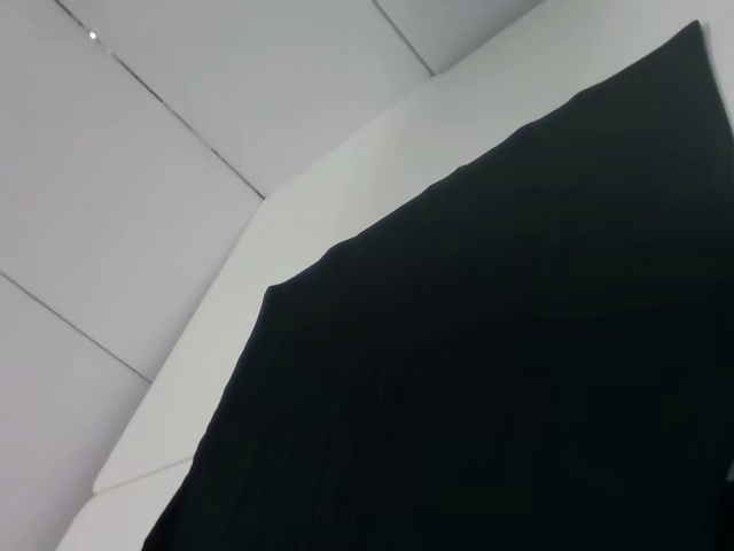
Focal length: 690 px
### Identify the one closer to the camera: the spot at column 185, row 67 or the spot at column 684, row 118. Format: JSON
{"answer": "spot at column 684, row 118"}

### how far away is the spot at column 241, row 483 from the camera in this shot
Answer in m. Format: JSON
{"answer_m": 0.565}

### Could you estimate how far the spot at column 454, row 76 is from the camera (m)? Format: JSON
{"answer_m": 0.934}

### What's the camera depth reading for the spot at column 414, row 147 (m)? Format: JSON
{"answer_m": 0.842}

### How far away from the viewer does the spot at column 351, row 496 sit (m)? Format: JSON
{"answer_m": 0.445}

